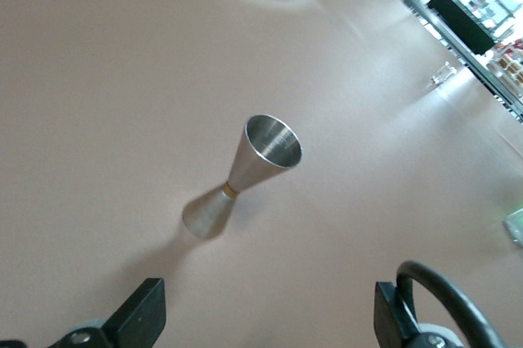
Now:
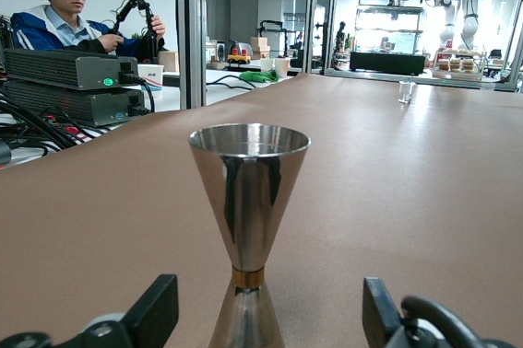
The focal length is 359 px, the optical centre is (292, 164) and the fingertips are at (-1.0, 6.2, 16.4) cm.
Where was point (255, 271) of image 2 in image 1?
[235, 192]
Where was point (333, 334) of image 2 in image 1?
[252, 233]
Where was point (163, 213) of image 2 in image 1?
[198, 85]
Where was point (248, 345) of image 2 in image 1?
[210, 217]
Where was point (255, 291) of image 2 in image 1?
[230, 197]
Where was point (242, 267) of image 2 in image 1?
[231, 185]
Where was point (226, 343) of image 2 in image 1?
[199, 209]
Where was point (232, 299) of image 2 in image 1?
[216, 195]
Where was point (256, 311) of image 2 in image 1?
[224, 207]
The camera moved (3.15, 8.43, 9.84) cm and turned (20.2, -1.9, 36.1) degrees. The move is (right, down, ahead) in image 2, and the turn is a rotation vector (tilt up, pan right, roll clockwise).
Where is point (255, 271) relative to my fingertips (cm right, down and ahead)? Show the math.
In image 1: (235, 192)
Lens distortion: small
Corrected for the turn = (235, 192) rotated by (-20.2, 1.9, -36.1) degrees = (313, 349)
Shift in y = 349 - 271 = 78 px
Pixels from centre = 349 - 164 = 185 px
Depth = (focal length · move down - pixels from centre · move ahead) / shift = (359 · 8.43 - 185 · 9.84) / 78 = (3026.37 - 1820.4) / 78 = 1205.97 / 78 = 15.5 cm
Right of the camera = (x - centre x) · depth / focal length = (255 - 292) · 15.5 / 359 = -1.6 cm
Down from the camera = (y - centre y) · depth / focal length = (271 - 164) · 15.5 / 359 = 4.6 cm
Offset = (right, down, depth) - fingertips = (-1.6, 4.6, 15.5) - (-1.0, 6.2, 16.4) = (-0.6, -1.6, -0.9) cm
Would the fingertips close on that exact spot? maybe
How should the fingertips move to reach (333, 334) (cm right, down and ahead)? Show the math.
In image 1: (252, 233)
Lens distortion: small
Corrected for the turn = (252, 233) rotated by (-20.2, 1.9, -36.1) degrees = (357, 380)
Shift in y = 380 - 334 = 46 px
Pixels from centre = 380 - 164 = 216 px
Depth = (focal length · move down - pixels from centre · move ahead) / shift = (359 · 8.43 - 216 · 9.84) / 46 = (3026.37 - 2125.44) / 46 = 900.93 / 46 = 19.6 cm
Right of the camera = (x - centre x) · depth / focal length = (333 - 292) · 19.6 / 359 = 2.2 cm
Down from the camera = (y - centre y) · depth / focal length = (334 - 164) · 19.6 / 359 = 9.3 cm
Offset = (right, down, depth) - fingertips = (2.2, 9.3, 19.6) - (-1.0, 6.2, 16.4) = (3.2, 3.1, 3.2) cm
Would the fingertips close on that exact spot? no
